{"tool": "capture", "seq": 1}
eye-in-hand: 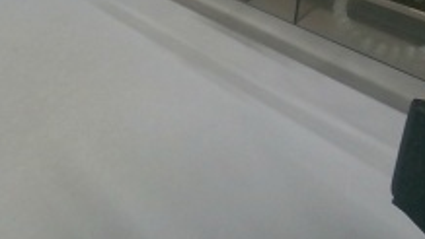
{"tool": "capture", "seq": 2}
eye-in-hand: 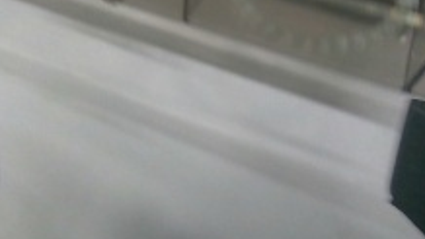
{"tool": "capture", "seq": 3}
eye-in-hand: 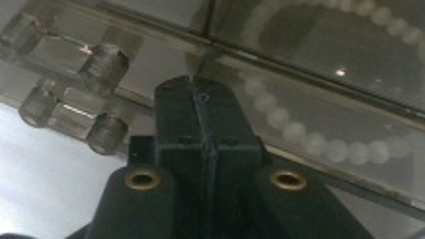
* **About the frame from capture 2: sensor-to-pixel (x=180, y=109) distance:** 16.5 centimetres
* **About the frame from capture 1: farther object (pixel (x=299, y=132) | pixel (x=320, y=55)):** Pixel (x=320, y=55)
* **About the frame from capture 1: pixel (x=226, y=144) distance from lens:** 20.2 centimetres
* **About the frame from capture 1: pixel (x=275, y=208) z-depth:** 18.1 centimetres
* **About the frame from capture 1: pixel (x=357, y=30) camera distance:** 19.1 centimetres
